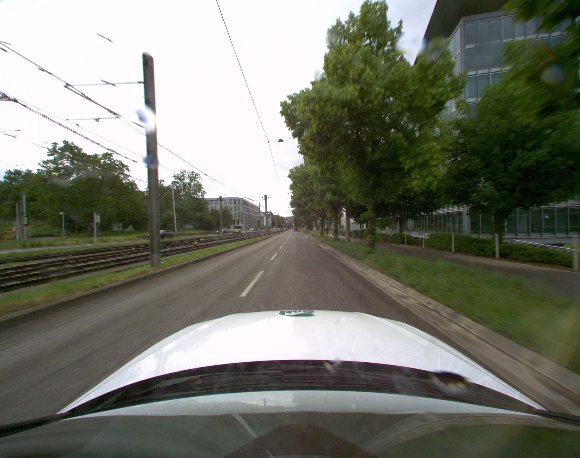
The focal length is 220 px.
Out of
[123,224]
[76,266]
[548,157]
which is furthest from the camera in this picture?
[123,224]

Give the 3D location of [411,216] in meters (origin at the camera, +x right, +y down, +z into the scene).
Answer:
(10.62, -1.04, 19.62)

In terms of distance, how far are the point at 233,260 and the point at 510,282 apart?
963 centimetres

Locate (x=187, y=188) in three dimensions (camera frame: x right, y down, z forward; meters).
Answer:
(-33.27, -12.08, 67.71)

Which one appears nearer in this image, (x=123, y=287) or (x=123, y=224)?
(x=123, y=287)

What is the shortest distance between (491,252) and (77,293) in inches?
577

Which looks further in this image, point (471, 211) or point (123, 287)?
point (471, 211)

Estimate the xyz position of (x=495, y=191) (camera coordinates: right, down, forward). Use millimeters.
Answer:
(8448, -1495, 9119)

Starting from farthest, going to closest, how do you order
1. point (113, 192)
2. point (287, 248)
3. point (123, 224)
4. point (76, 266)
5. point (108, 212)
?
point (123, 224) → point (113, 192) → point (108, 212) → point (287, 248) → point (76, 266)

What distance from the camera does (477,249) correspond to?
10535mm

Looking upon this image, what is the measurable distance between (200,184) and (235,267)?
67548mm

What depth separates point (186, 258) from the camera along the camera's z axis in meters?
10.2

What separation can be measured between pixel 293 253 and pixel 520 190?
445 inches

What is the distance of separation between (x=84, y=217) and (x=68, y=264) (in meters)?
41.7

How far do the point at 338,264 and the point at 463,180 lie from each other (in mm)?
7412

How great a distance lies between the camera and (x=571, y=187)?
354 inches

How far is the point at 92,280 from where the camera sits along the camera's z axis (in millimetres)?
5947

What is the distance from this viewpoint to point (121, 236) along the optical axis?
124ft

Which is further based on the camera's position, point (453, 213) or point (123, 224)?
point (123, 224)

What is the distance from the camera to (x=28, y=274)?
7624mm

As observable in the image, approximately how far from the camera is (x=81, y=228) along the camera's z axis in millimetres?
47775

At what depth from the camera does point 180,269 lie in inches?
333

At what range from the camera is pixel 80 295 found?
4708mm
